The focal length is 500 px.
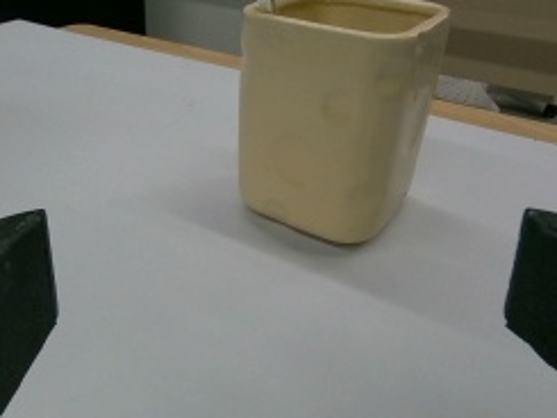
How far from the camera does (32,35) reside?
1.843 feet

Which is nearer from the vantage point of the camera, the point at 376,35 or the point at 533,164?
the point at 376,35

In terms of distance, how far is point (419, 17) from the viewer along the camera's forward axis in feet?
0.818

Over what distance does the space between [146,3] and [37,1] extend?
546 millimetres

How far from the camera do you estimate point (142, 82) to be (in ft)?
1.461

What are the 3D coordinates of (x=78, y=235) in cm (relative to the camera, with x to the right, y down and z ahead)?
(-10.5, 1.4, 25.2)

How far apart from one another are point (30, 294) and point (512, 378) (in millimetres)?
183

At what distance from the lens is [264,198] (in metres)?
0.263

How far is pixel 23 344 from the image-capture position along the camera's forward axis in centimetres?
7.8

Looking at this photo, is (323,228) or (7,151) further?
(7,151)

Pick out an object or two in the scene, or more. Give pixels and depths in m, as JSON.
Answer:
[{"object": "cup", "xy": [337, 114], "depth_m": 0.213}]

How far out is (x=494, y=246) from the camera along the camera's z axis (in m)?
0.269

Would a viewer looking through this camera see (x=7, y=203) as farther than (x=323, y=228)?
Yes

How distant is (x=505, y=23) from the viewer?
1.305 meters

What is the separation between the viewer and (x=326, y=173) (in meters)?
0.231

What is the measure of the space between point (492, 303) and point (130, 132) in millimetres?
260

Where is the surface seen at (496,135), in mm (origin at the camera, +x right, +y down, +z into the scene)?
(163, -56, 385)

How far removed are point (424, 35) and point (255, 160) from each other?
3.81 inches
